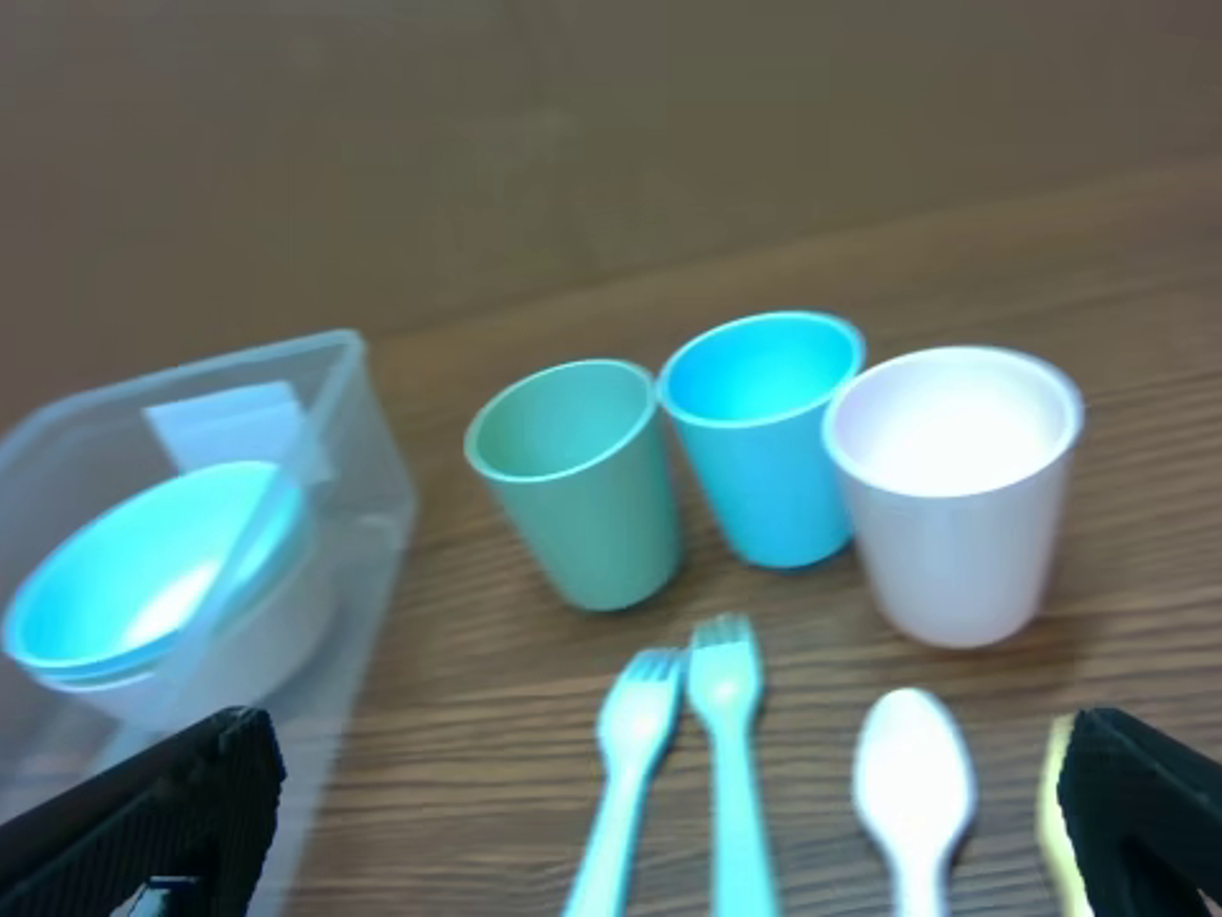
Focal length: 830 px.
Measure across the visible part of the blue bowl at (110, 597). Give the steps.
Real size ≈ 13.0 cm
Edges: (9, 655), (302, 490)
Apparent size = √((302 - 9)² + (655 - 490)²) = 336 px
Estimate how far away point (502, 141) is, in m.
0.565
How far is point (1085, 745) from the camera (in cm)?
9.1
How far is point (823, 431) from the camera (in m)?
0.269
